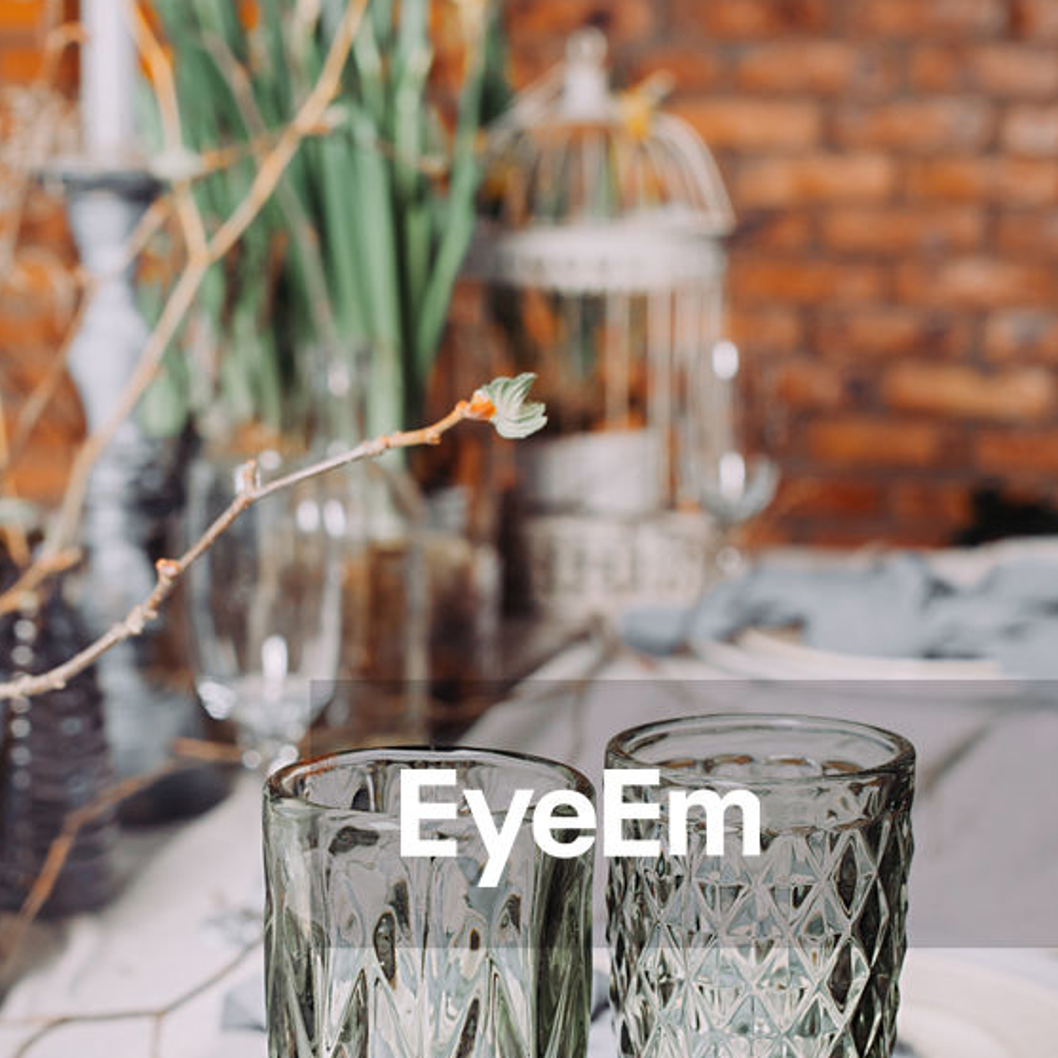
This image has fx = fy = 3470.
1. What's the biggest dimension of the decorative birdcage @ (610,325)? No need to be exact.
0.29 metres, roughly.
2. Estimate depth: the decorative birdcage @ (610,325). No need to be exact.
Around 1.76 metres.
